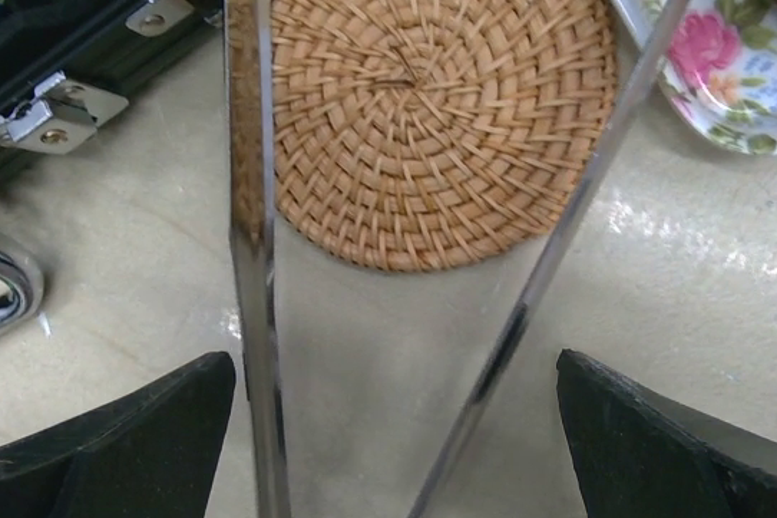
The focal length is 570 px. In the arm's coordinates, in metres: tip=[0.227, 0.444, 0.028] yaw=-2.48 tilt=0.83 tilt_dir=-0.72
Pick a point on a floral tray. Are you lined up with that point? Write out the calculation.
Floral tray: at (754, 75)
Going straight down, the gripper lands at: (400, 359)
Error right in the picture ≈ 0.087 m
Error up in the picture ≈ 0.073 m
Picture right, in the arm's axes = (cos(yaw), sin(yaw)) = (cos(-2.48), sin(-2.48)) = (-0.789, -0.614)
Picture up, in the arm's axes = (-sin(yaw), cos(yaw)) = (0.614, -0.789)
Move = error right · picture right + error up · picture up = 0.087 · (-0.789, -0.614) + 0.073 · (0.614, -0.789) = (-0.024, -0.111) m
New position = tip + move = (0.227, 0.444) + (-0.024, -0.111) = (0.203, 0.333) m
Distance to move = √((-0.024)² + (-0.111)²) = 0.114 m
Lined up (within 0.02 m)? 0.114 ≥ 0.02, so no
